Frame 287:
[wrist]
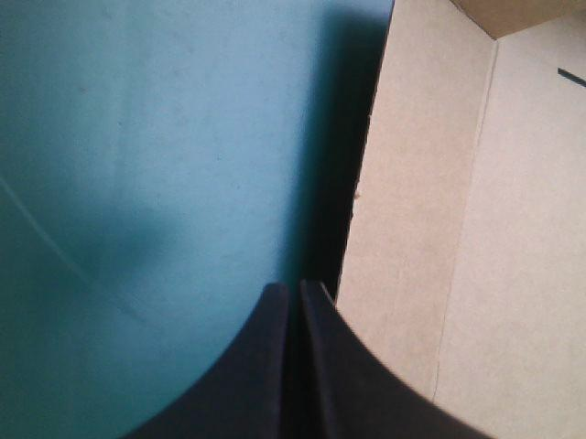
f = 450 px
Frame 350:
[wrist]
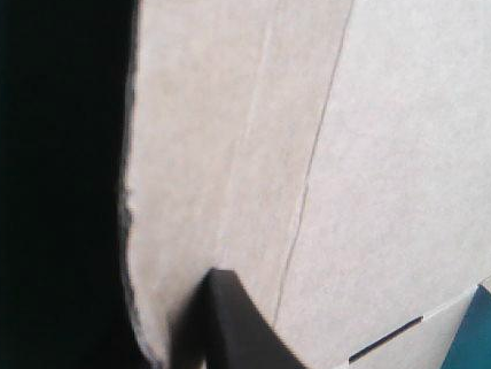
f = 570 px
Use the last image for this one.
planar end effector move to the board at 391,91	right: 5.7 cm, up: 3.6 cm
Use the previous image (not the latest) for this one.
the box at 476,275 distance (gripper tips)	19.2 cm
